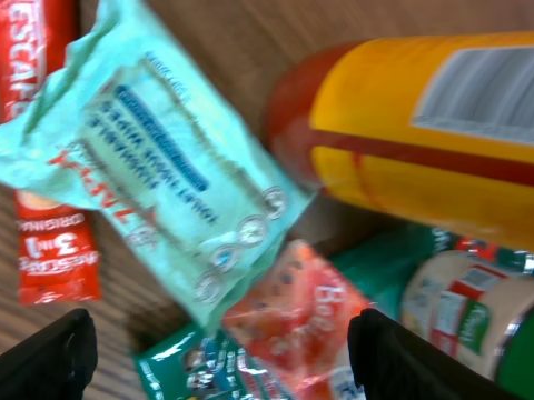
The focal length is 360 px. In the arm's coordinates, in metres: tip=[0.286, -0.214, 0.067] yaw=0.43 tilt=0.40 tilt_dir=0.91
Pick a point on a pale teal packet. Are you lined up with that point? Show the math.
Pale teal packet: at (129, 143)
Where the gripper would land: (181, 255)
Error right in the image ≈ -0.017 m
Error up in the image ≈ 0.044 m
Image right, in the arm's axes = (cos(yaw), sin(yaw)) = (cos(0.43), sin(0.43)) = (0.909, 0.417)
Image up, in the arm's axes = (-sin(yaw), cos(yaw)) = (-0.417, 0.909)
Move = error right * image right + error up * image up = -0.017 * (0.909, 0.417) + 0.044 * (-0.417, 0.909) = (-0.034, 0.033) m
New position = tip + move = (0.286, -0.214) + (-0.034, 0.033) = (0.252, -0.181) m
Distance to move = sqrt((-0.034)^2 + 0.033^2) = 0.047 m
Lined up (within 0.02 m)? 0.047 >= 0.02, so no
